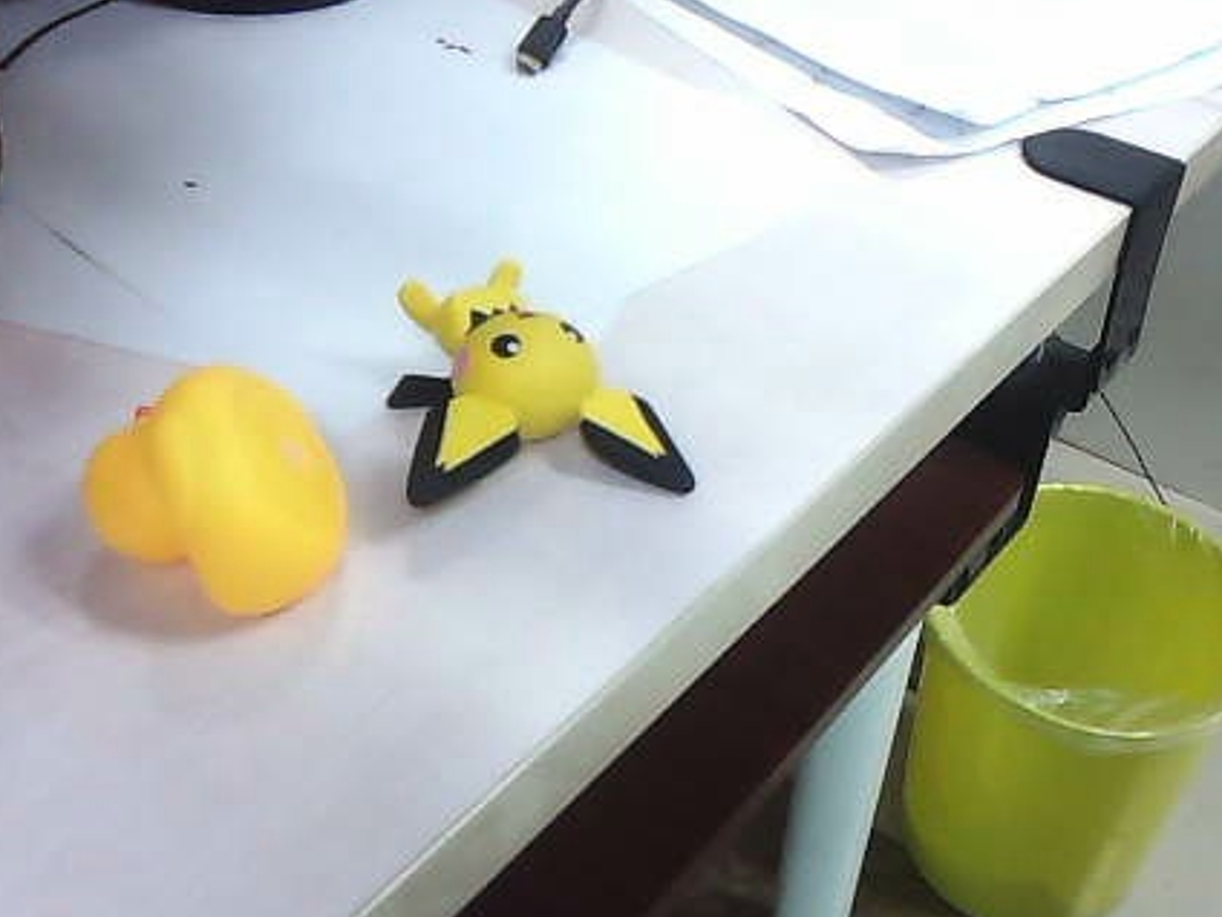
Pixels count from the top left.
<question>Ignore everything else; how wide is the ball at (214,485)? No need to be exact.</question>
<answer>4 centimetres</answer>
